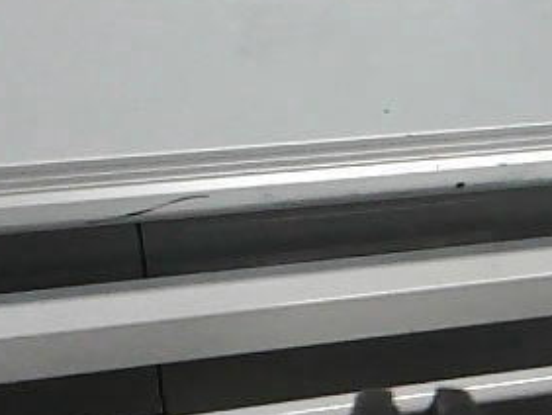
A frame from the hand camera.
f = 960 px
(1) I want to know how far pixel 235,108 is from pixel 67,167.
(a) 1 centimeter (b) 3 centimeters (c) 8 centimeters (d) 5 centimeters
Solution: d
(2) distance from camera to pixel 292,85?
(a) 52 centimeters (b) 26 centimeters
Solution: b
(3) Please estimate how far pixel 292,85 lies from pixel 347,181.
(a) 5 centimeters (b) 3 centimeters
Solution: b
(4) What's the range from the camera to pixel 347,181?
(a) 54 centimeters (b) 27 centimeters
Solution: b
